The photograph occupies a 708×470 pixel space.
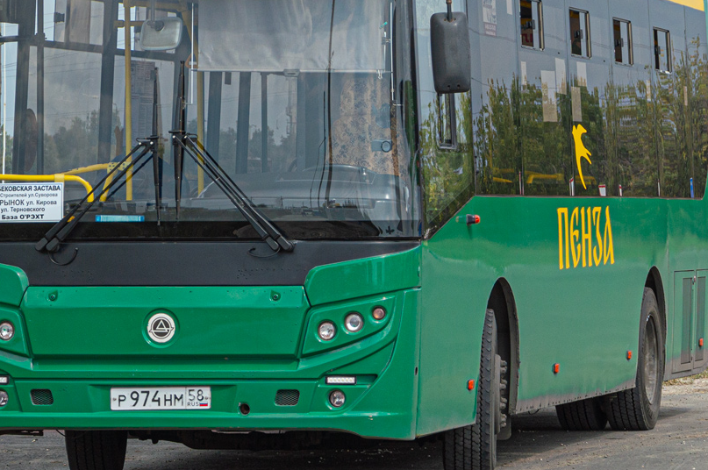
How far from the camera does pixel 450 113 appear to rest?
10.1 meters

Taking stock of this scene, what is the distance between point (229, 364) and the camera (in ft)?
30.9

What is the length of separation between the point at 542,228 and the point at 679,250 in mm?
3563

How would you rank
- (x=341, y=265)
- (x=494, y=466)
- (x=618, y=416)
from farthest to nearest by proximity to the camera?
1. (x=618, y=416)
2. (x=494, y=466)
3. (x=341, y=265)

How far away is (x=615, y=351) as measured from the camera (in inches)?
514

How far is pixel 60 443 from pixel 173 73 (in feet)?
16.4

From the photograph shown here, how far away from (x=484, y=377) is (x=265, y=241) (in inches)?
74.2

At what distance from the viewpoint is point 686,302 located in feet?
49.9

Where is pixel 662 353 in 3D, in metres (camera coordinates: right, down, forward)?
(2.46, 0.95, 14.44)

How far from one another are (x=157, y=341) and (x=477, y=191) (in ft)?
7.12

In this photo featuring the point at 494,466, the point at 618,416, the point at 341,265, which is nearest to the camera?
the point at 341,265

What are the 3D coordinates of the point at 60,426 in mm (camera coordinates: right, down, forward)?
(-1526, 995, 9605)

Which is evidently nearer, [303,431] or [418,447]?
[303,431]

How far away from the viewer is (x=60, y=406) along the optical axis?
958 cm

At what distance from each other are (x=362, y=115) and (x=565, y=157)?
2.97 m

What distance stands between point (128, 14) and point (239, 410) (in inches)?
84.9

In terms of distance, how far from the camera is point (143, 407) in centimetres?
951

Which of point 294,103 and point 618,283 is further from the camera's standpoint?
point 618,283

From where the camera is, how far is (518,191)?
36.8ft

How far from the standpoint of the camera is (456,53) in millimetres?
9348

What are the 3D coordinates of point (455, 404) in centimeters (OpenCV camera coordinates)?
(57, 95, 1017)

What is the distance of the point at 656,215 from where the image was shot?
14.1 meters
